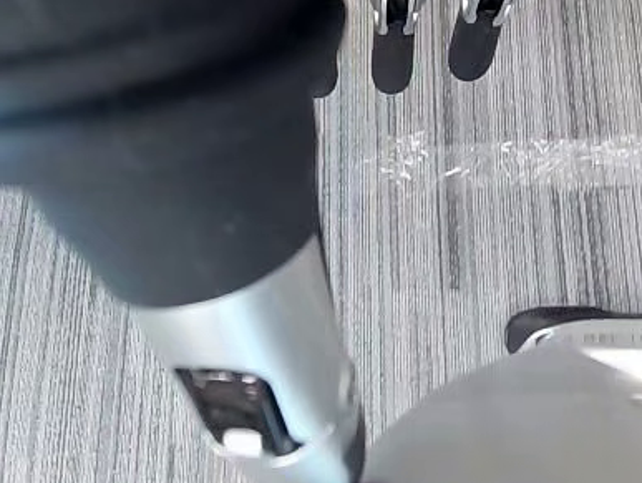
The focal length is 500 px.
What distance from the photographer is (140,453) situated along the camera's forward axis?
684 mm

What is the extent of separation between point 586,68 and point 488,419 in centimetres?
52.5

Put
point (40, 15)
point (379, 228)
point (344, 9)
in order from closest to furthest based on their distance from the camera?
point (40, 15), point (344, 9), point (379, 228)

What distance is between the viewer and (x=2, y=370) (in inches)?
30.90

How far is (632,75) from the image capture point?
0.530 m

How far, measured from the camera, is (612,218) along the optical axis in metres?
0.523

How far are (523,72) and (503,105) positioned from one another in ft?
0.149

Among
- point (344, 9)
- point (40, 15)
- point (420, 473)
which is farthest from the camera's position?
point (420, 473)

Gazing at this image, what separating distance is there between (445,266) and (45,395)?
59.3cm

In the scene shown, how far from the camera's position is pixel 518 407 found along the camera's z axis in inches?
6.44

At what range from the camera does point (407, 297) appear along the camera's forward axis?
588 mm

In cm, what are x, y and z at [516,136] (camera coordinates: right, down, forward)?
(22.5, -12.1, 56.5)

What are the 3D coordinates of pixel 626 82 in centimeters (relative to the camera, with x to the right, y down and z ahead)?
(33.6, -17.5, 53.1)

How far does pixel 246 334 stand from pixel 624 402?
6.17 inches

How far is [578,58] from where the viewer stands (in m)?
0.550

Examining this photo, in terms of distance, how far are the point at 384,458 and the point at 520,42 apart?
0.577m

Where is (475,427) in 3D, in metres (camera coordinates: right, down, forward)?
(0.046, 0.055, 0.154)

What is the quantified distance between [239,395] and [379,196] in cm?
55.4

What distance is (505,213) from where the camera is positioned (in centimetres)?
56.1

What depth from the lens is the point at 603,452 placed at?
0.140 m

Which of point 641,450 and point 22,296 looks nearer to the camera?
point 641,450

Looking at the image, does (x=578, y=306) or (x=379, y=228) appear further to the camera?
(x=379, y=228)
